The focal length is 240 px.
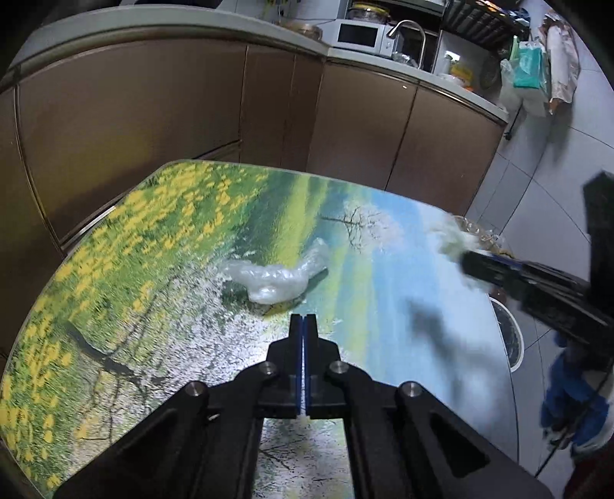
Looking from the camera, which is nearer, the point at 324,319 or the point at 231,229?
the point at 324,319

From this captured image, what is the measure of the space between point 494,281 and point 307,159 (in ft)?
4.06

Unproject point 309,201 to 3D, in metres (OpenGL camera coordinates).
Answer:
(0.008, 0.085, -0.348)

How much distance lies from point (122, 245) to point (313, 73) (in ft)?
3.41

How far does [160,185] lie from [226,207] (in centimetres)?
15.3

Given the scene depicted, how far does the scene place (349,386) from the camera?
6.9cm

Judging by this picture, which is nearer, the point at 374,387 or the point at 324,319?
the point at 374,387

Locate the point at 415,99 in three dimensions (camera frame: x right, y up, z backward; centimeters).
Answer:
(50.5, 72.0, -79.7)

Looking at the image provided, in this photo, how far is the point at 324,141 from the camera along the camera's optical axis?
112.7 cm

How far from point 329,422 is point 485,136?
122.2 cm

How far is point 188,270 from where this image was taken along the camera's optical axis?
227 mm

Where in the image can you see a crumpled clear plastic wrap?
(279, 278)

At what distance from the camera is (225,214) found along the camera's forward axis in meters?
0.30

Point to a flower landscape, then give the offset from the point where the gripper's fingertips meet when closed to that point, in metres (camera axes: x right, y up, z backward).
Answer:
(161,268), offset (-0.154, 0.024, -0.092)

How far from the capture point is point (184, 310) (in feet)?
0.64

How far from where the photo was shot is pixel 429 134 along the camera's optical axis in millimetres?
876

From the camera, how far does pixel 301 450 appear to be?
126mm

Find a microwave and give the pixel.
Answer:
(356, 37)

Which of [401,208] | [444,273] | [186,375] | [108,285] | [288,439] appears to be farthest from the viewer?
[401,208]

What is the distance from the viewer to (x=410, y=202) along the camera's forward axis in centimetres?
40.3
